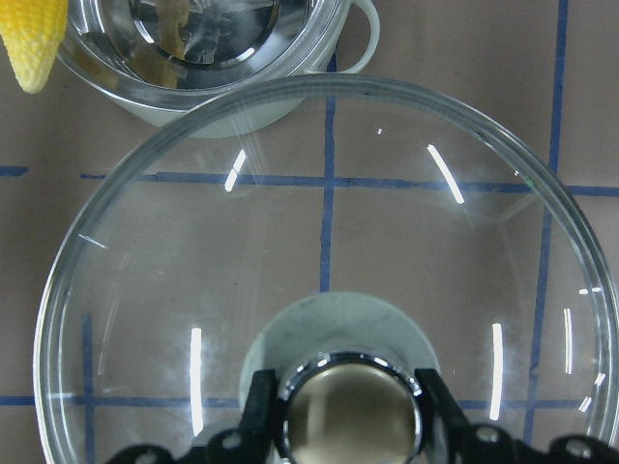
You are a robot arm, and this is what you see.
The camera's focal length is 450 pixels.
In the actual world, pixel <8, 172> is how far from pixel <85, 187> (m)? 0.078 metres
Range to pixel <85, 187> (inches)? 18.0 inches
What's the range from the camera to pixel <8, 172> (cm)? 45.1 centimetres
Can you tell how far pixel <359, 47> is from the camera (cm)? 45.6 centimetres
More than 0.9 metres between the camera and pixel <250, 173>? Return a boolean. False
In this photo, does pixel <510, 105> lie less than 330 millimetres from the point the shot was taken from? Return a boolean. False
